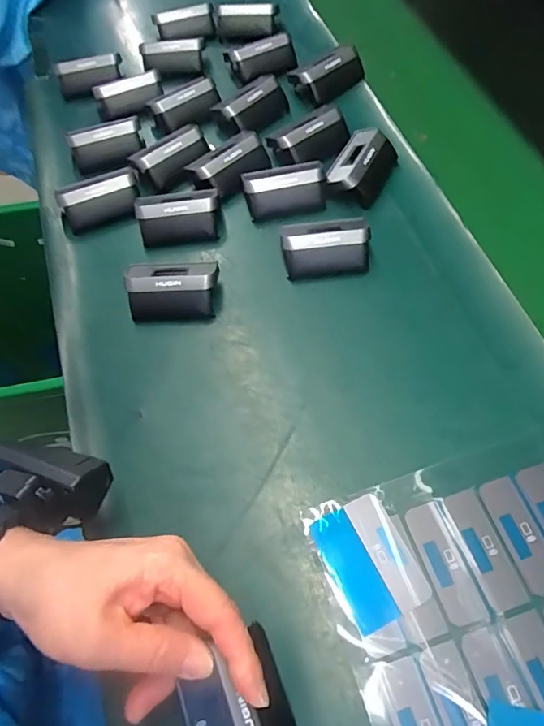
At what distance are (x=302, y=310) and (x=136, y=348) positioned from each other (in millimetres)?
137

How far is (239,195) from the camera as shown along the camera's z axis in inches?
17.71

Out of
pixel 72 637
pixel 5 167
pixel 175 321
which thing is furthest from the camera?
pixel 5 167

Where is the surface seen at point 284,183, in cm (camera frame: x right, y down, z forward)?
(1.1, -16.0, 43.6)

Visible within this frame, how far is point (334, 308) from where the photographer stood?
39.7cm

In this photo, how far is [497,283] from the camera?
0.396 meters

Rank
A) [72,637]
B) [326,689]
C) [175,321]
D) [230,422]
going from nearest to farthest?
1. [72,637]
2. [326,689]
3. [230,422]
4. [175,321]

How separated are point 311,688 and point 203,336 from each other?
24.9cm

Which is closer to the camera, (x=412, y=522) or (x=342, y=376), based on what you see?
(x=412, y=522)

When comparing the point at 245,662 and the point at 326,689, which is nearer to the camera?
the point at 245,662

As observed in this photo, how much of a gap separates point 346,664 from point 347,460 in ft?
0.398

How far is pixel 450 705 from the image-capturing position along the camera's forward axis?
266 millimetres

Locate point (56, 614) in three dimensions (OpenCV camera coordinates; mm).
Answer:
(-95, 111, 212)

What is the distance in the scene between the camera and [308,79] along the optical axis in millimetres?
509

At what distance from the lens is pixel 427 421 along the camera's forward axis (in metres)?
0.345

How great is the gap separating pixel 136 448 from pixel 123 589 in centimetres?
13.4

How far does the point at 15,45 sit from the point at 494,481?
0.774m

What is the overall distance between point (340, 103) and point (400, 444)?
352 millimetres

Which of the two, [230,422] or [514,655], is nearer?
[514,655]

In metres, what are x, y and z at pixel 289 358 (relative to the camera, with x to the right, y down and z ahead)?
(0.013, -0.003, 0.376)

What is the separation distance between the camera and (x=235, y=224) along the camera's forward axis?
1.463 feet

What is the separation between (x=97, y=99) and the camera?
1.774 feet

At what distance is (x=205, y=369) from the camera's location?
0.375 m
